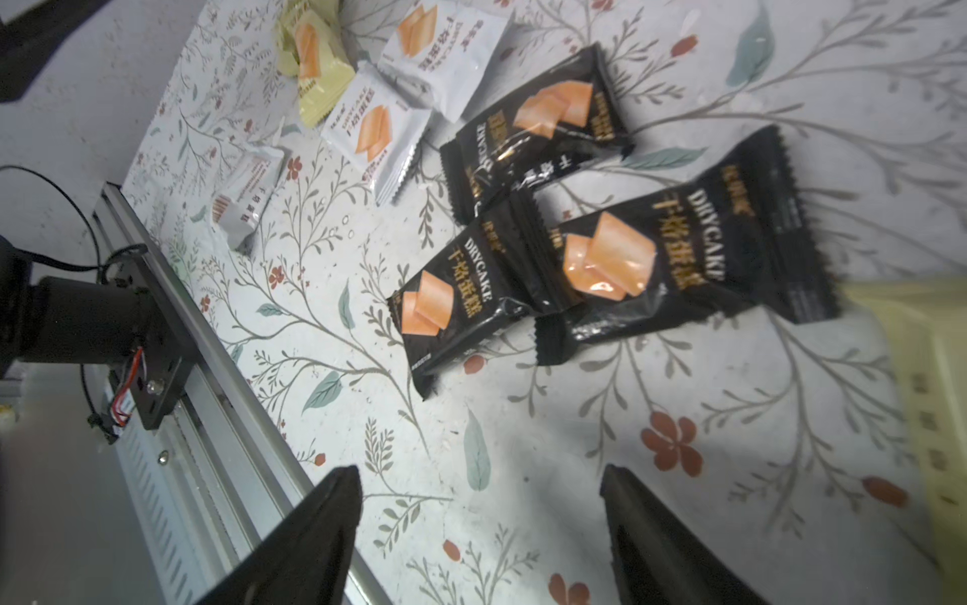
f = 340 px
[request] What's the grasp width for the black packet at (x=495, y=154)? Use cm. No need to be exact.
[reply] Roughly 4 centimetres.
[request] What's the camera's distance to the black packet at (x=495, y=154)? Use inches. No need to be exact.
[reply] Roughly 6 inches.
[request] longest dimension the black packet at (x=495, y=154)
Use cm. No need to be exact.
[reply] Roughly 8 centimetres.
